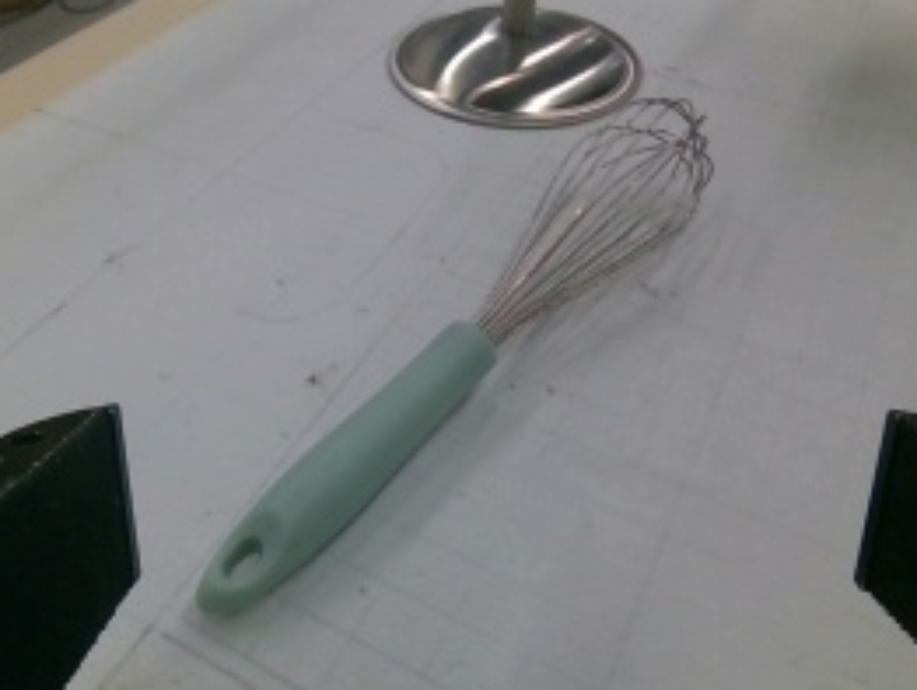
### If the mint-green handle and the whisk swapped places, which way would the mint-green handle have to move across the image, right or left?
Right

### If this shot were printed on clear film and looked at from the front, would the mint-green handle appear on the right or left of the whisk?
Left

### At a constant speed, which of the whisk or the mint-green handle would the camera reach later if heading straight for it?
The whisk

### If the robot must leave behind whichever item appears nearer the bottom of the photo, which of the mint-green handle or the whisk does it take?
The whisk

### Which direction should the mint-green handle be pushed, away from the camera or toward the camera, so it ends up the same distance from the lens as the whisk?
Away from the camera

